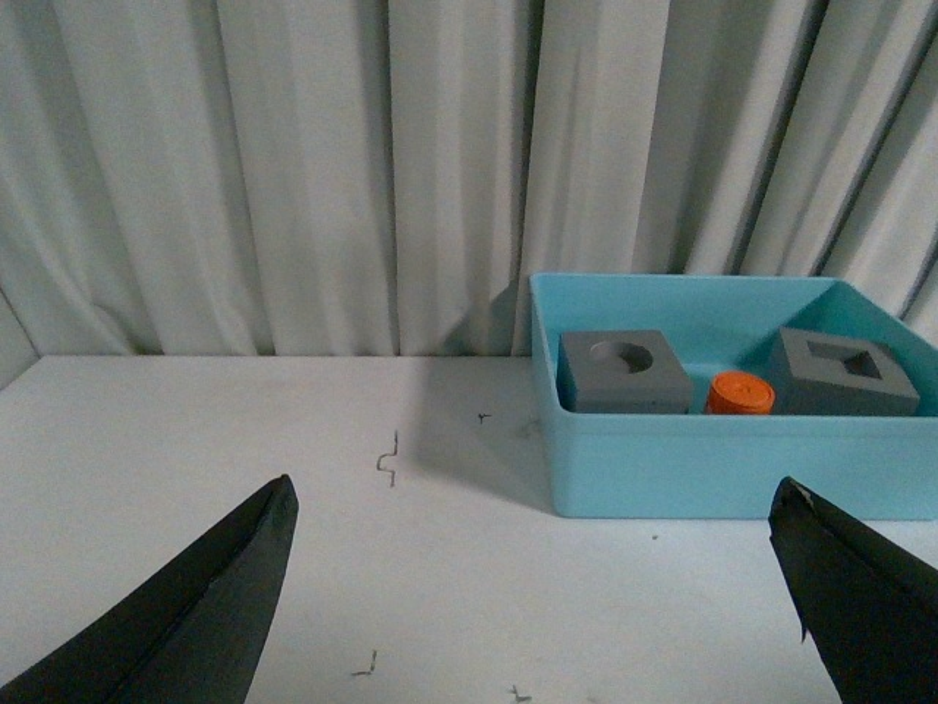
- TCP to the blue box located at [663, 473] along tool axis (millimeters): 239
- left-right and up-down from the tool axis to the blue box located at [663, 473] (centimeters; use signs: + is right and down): 12.9, 20.4
